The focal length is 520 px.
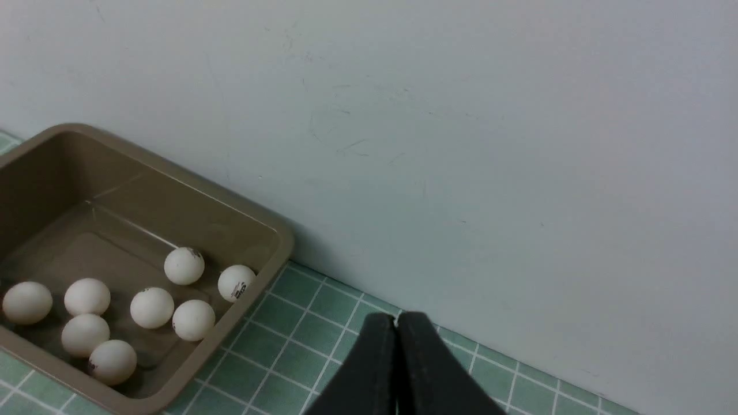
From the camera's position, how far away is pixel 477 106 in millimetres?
388

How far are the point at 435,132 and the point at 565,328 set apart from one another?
246 mm

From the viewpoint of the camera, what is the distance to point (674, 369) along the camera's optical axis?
1.636 feet

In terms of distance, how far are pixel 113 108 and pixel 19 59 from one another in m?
0.11

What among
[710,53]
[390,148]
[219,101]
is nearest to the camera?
[710,53]

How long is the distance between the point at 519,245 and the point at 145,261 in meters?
0.40

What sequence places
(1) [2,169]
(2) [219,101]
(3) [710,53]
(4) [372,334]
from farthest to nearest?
(1) [2,169], (2) [219,101], (3) [710,53], (4) [372,334]

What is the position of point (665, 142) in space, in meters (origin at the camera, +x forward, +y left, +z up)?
(0.352, -0.190, 0.050)

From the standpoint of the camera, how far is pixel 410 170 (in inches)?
17.92

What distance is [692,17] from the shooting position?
29.4 cm

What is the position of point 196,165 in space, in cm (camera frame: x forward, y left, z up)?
(56.4, 19.8, 5.5)

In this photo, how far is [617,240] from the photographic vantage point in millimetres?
423

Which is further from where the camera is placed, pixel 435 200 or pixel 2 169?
pixel 2 169

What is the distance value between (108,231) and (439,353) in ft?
1.97

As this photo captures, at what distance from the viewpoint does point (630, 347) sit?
0.50 m

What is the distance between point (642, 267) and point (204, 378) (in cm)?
40.8

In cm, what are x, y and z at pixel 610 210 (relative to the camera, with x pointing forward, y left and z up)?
(40.6, -17.8, 0.5)

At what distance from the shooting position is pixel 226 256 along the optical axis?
22.70 inches

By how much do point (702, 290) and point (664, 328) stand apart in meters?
0.06

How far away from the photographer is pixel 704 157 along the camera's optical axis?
1.142 ft

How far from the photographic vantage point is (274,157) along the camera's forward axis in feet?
1.67

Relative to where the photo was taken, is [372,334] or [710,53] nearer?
[372,334]

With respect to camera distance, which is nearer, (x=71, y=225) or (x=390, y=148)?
(x=390, y=148)
